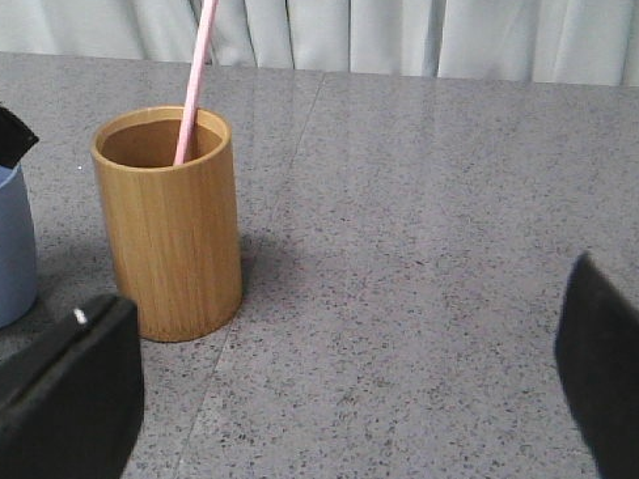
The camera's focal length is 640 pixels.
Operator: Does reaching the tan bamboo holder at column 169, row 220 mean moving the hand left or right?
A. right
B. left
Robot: B
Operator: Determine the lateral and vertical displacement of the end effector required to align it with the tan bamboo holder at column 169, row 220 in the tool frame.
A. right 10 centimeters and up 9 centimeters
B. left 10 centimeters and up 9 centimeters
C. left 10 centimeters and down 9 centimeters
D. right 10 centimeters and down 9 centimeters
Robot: C
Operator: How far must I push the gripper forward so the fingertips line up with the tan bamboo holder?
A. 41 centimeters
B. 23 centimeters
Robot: B
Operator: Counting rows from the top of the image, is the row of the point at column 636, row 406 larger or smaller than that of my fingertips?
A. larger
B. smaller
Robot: A
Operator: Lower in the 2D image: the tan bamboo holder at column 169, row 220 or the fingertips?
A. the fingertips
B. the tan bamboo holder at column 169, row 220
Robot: A
